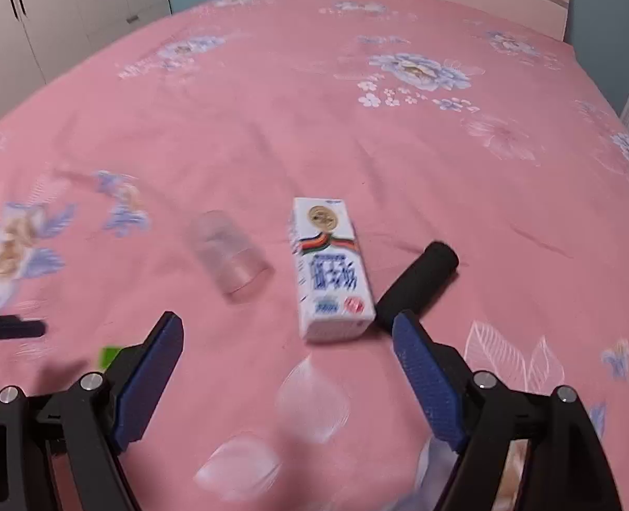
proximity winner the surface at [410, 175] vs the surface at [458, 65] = surface at [410, 175]
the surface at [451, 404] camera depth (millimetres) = 76
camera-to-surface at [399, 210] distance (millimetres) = 316
